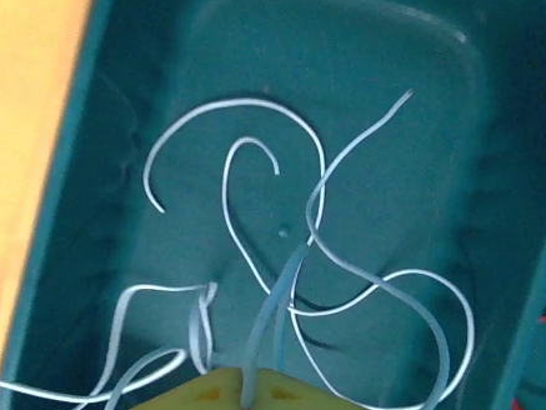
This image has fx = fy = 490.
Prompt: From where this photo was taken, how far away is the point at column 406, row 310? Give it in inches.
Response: 8.7in

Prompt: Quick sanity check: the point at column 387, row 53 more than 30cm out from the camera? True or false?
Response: false

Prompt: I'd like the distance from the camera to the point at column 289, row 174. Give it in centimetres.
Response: 22.0cm

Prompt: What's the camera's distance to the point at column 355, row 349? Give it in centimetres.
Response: 22.1cm

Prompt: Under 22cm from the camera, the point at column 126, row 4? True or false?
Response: true

